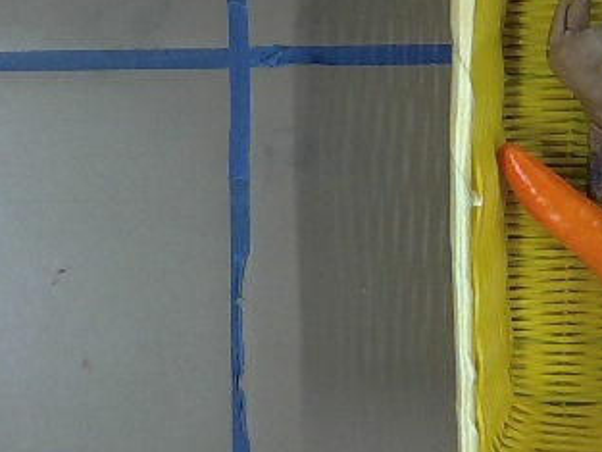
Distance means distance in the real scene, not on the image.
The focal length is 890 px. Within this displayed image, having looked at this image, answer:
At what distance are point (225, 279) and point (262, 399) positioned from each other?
67 mm

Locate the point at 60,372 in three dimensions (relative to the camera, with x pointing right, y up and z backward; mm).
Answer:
(-125, -76, -466)

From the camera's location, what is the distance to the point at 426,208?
0.45 meters

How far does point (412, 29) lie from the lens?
430 millimetres

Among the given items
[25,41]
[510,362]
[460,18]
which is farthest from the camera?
[510,362]

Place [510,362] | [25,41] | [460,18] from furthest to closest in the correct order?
[510,362] > [25,41] > [460,18]

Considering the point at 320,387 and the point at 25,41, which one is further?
the point at 320,387

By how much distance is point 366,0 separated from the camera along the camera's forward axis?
1.396 feet

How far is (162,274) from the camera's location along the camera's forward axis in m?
0.46

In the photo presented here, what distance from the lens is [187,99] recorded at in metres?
0.43

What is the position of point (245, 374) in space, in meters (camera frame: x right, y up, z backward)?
(-0.029, -0.077, -0.470)

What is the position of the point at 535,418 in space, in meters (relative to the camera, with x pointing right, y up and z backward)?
(0.115, -0.094, -0.453)

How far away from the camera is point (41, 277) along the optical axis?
17.86 inches

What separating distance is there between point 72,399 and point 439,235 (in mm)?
209

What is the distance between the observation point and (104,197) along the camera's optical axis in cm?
44.5

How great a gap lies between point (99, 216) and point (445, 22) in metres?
0.20

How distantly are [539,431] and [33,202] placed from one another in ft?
0.90

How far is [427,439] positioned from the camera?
1.580ft

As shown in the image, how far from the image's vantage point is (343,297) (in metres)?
0.46

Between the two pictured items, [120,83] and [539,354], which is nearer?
[120,83]

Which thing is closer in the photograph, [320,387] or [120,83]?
[120,83]

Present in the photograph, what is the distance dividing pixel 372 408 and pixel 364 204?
10.9cm

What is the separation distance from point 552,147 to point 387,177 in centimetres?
8.1
